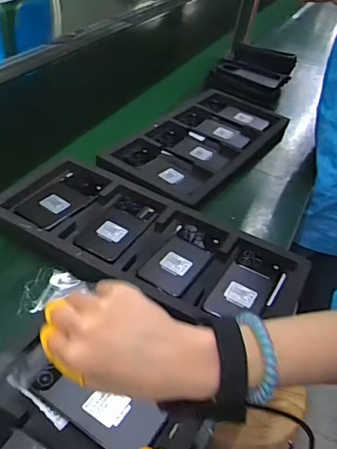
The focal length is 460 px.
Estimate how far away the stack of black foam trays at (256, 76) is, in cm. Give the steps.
Endpoints: (220, 60), (286, 83)
Real size ≈ 19.4 cm
Size in pixels = √((286 - 220)² + (83 - 60)²) = 70 px
Depth = focal length × real size / size in pixels = 460 × 19.4 / 70 = 127.5 cm
